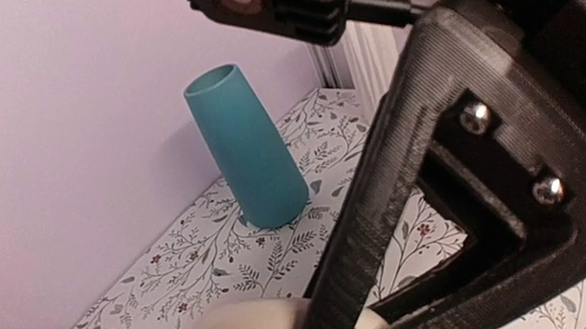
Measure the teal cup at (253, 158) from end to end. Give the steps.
Real size ~ 22.2 cm
Edge pixels: (208, 72), (287, 223)
Size in pixels = sqrt((287 - 208)**2 + (223 - 72)**2) = 170 px
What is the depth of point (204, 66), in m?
0.59
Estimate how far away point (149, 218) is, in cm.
57.5
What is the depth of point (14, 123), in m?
0.39
